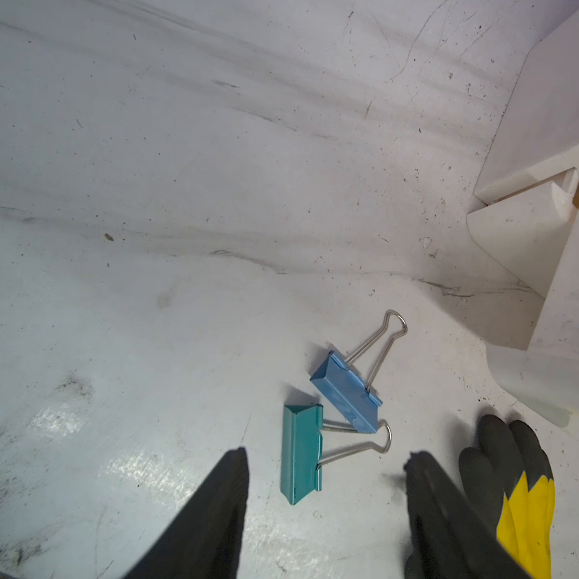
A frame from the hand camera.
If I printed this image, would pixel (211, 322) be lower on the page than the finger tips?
No.

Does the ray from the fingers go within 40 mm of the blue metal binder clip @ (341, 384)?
No

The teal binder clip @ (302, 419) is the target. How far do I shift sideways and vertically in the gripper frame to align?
The alignment correction needed for the teal binder clip @ (302, 419) in the gripper frame is 19 mm to the left and 75 mm down.

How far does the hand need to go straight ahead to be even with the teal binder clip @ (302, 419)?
85 mm along the approach axis.

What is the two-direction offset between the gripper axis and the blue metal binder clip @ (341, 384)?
You'd move 5 mm to the right and 62 mm down.

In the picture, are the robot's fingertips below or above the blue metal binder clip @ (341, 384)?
In the picture, the robot's fingertips are below the blue metal binder clip @ (341, 384).

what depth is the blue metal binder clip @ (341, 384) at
213 mm, roughly.

